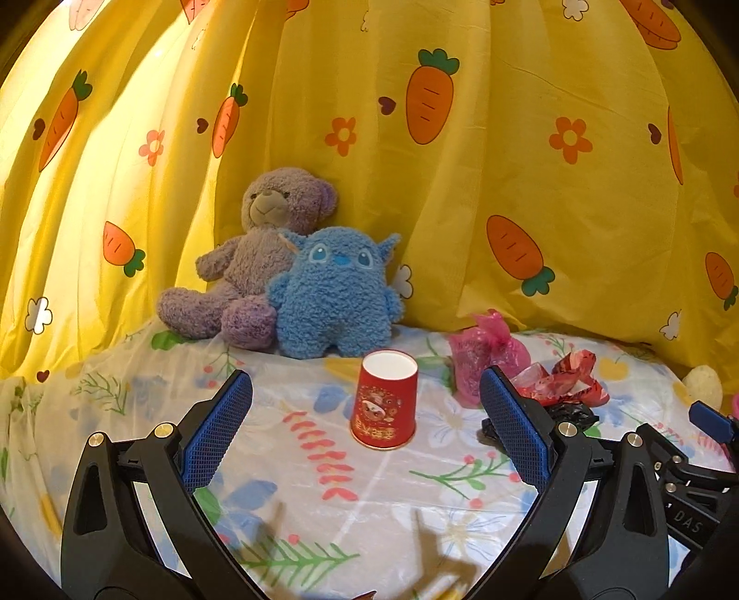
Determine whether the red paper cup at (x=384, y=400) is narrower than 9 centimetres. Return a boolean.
true
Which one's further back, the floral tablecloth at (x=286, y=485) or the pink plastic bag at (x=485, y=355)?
the pink plastic bag
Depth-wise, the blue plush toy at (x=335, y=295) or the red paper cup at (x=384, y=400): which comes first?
the red paper cup
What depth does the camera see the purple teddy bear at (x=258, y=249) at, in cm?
48.6 centimetres
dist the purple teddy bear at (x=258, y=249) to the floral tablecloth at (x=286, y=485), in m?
0.402 metres
